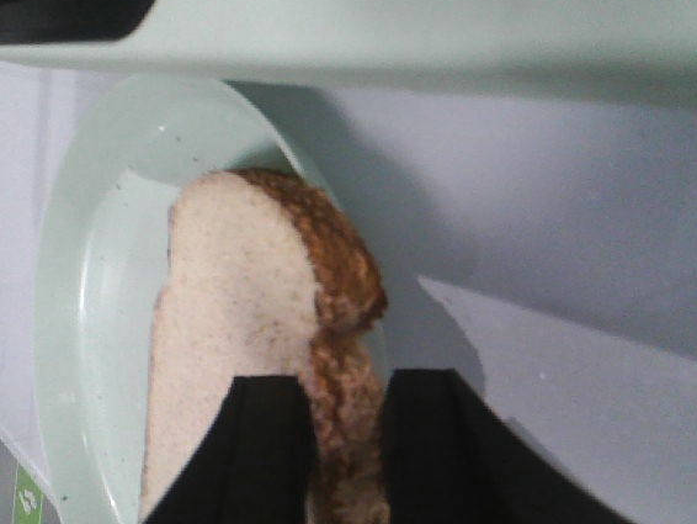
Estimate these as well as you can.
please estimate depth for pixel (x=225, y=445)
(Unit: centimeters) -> 9.6 centimeters
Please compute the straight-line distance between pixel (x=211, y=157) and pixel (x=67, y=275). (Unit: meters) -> 0.101 meters
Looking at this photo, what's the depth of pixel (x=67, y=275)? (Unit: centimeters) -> 24.6 centimeters
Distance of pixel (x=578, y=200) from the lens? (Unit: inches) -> 4.7 inches
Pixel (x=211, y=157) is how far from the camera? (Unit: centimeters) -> 18.7 centimeters
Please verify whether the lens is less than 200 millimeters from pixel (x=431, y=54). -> Yes
